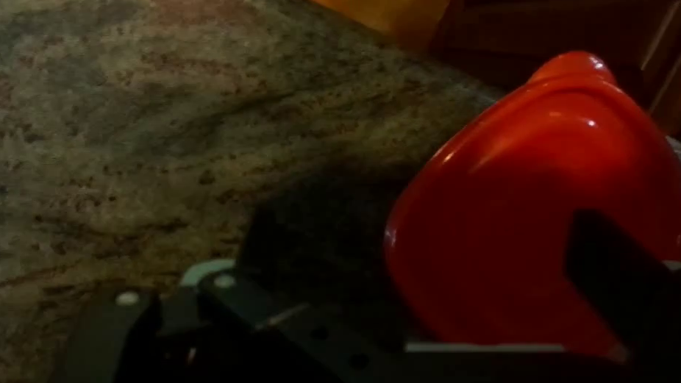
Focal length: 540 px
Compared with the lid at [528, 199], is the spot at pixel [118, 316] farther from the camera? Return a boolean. false
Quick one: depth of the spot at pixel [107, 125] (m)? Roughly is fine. 0.33 metres
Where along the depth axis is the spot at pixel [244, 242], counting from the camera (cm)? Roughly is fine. 37 centimetres
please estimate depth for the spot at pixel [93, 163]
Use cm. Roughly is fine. 34 centimetres
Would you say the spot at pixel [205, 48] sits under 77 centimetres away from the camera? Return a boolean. true
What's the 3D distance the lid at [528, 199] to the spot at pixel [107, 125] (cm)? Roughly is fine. 25 centimetres
